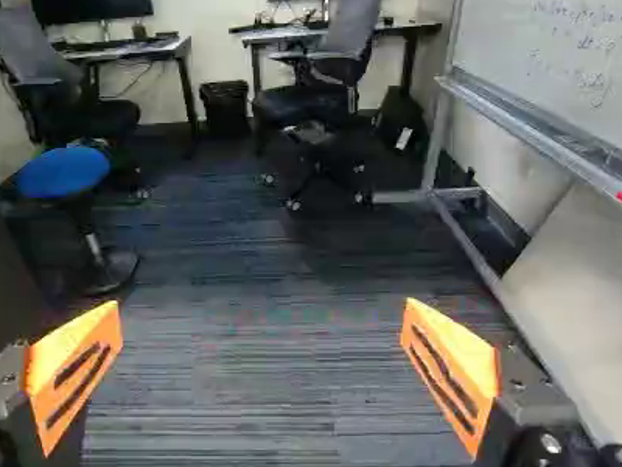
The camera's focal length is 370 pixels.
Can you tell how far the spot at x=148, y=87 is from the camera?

2.836 meters.

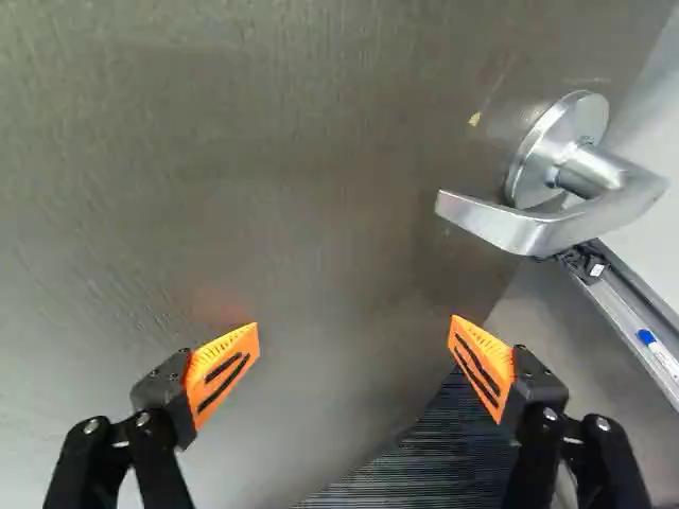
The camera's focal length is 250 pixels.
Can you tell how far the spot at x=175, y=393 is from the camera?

0.108 meters.

